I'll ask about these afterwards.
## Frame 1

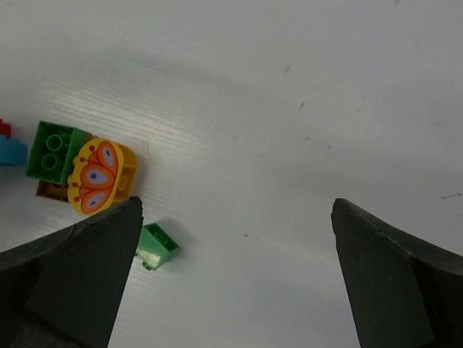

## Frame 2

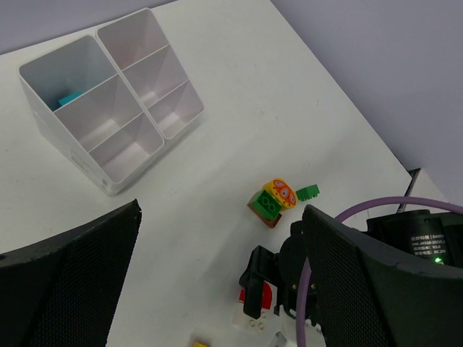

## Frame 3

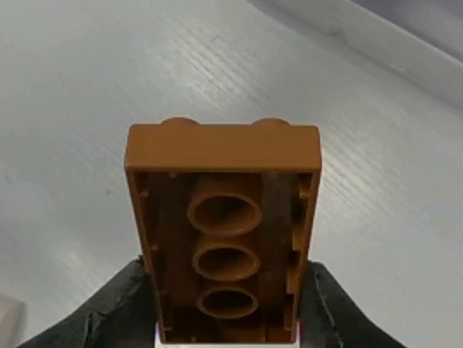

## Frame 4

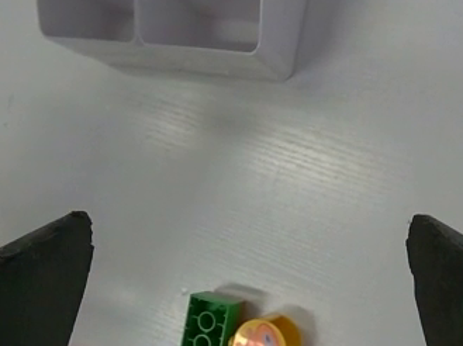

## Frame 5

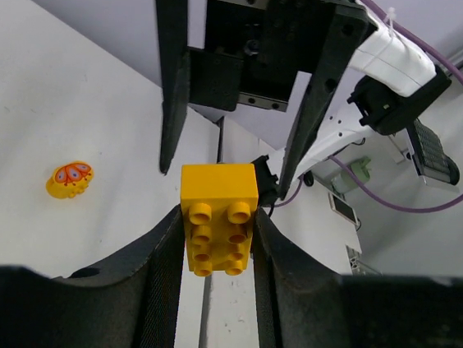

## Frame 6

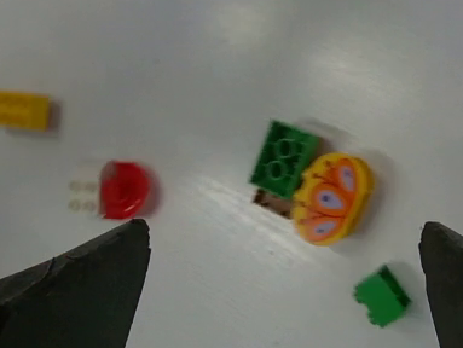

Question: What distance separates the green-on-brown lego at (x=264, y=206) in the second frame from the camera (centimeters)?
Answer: 49 centimetres, roughly.

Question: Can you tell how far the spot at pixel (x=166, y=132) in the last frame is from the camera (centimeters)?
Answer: Roughly 40 centimetres.

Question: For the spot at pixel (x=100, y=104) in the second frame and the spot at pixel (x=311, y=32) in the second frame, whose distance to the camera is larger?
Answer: the spot at pixel (x=311, y=32) in the second frame

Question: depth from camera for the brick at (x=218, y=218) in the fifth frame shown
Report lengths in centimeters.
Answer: 13 centimetres from the camera.

